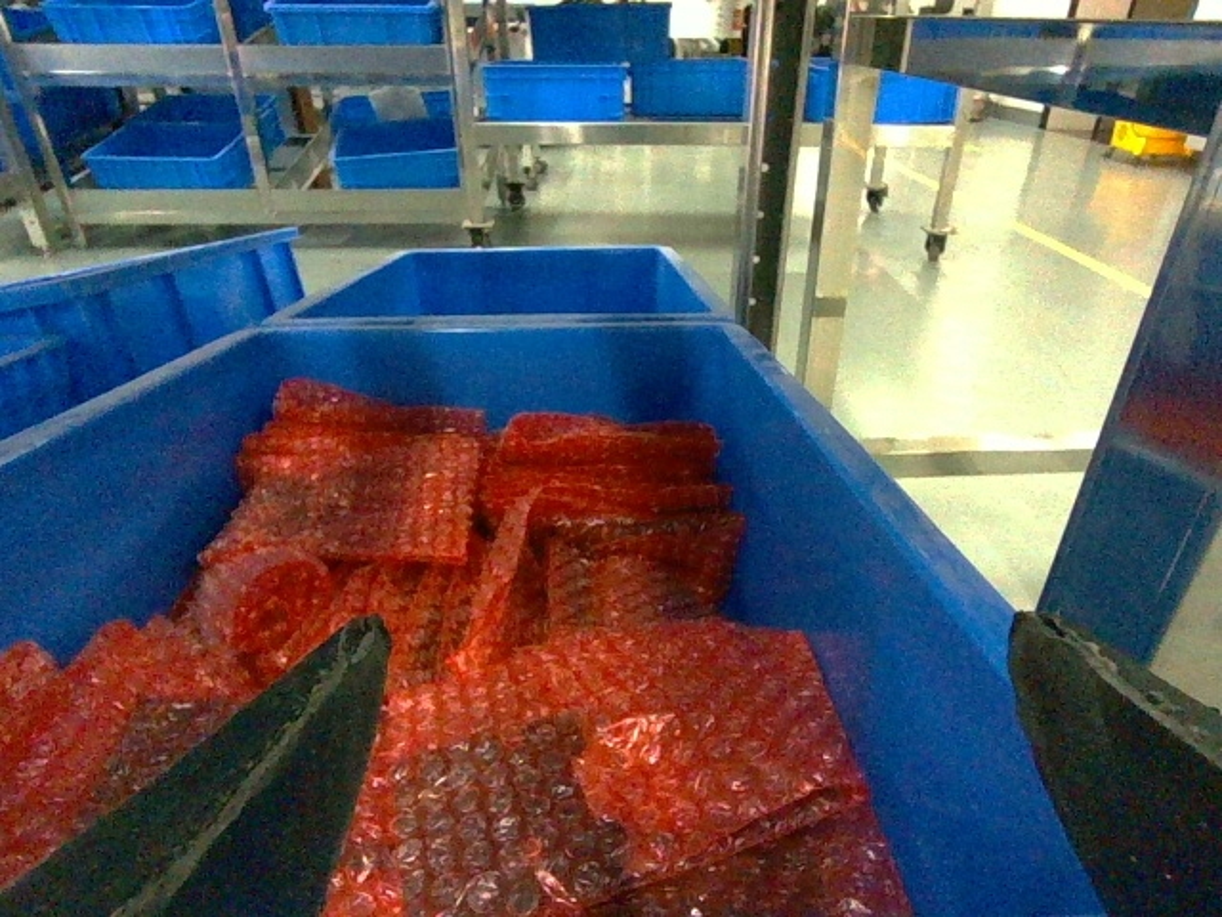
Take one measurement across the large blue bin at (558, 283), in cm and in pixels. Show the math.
Physical span ≈ 34.5 cm
Opposite edges: (338, 287), (703, 282)
Span in the image = √((703 − 338)² + (287 − 282)²) = 365 px
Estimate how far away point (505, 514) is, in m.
0.422
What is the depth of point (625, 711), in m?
0.263
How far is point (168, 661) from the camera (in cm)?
28.4
